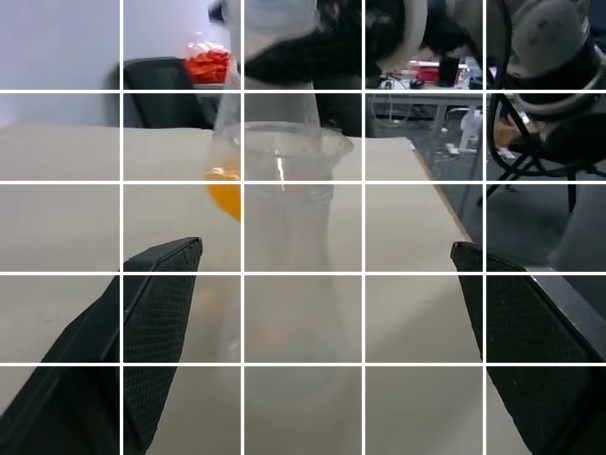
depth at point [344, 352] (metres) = 0.231
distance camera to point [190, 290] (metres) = 0.092
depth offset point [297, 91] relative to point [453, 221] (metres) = -0.171
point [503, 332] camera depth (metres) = 0.077
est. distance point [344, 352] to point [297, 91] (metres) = 0.163
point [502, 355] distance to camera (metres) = 0.077
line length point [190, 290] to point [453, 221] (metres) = 0.360
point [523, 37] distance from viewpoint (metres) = 0.251
